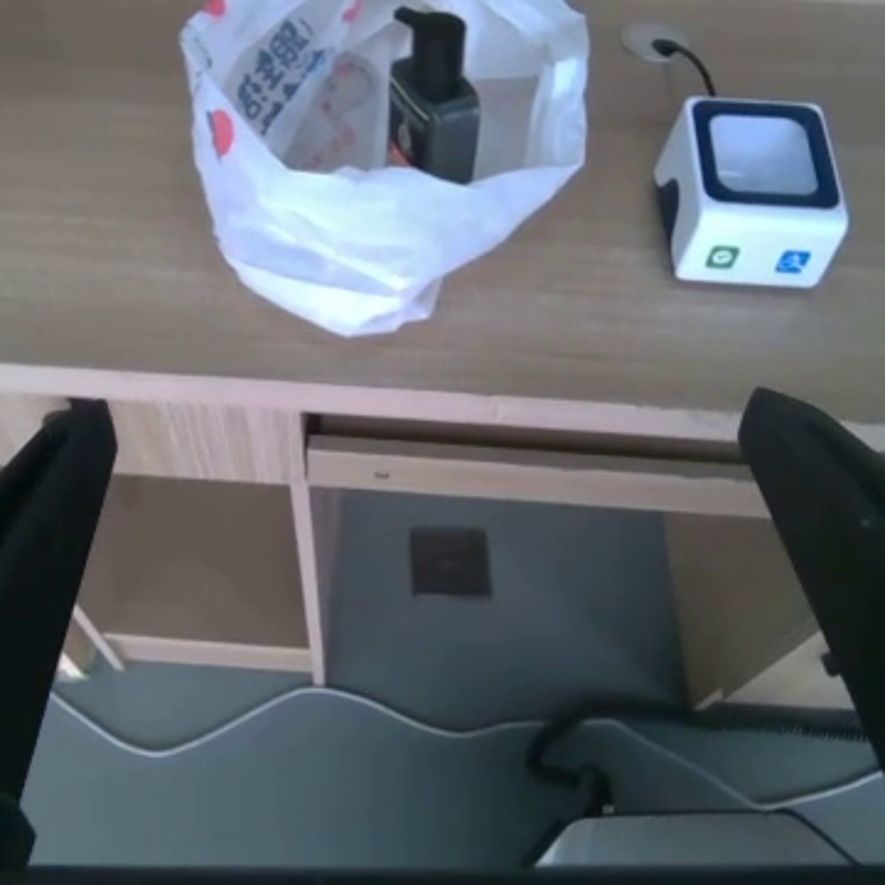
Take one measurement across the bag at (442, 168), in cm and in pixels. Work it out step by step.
Actual size ≈ 23.4 cm
Opposite edges: (197, 168), (578, 168)
Apparent size = 578 − 197 = 381 px
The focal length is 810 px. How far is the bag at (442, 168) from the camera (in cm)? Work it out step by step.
Distance from the camera = focal length × actual size ÷ apparent size = 810 × 23.4 ÷ 381 = 49.7 cm
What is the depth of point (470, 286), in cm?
52.8
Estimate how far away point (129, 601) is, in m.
1.03
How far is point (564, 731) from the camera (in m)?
1.07
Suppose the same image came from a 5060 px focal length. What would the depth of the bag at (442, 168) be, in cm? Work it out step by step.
Distance from the camera = focal length × actual size ÷ apparent size = 5060 × 23.4 ÷ 381 = 310.8 cm
